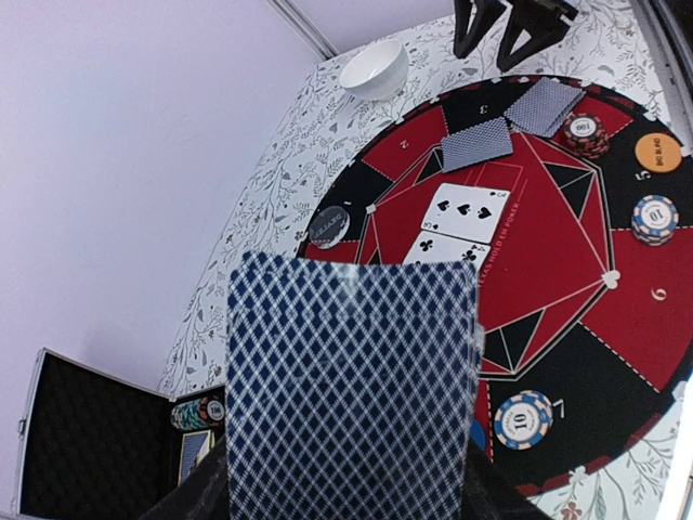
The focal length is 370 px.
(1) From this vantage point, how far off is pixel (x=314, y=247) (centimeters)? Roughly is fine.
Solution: The camera is 48 cm from pixel (x=314, y=247).
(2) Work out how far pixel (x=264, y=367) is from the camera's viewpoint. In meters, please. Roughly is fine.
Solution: Roughly 0.07 m from the viewpoint.
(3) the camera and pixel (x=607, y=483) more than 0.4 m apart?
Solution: No
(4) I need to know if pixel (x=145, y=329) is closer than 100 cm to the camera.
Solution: Yes
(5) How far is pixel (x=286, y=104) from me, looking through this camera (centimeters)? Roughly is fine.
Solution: It's about 79 cm away.
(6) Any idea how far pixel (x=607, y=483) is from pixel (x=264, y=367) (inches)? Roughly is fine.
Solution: 10 in or so.
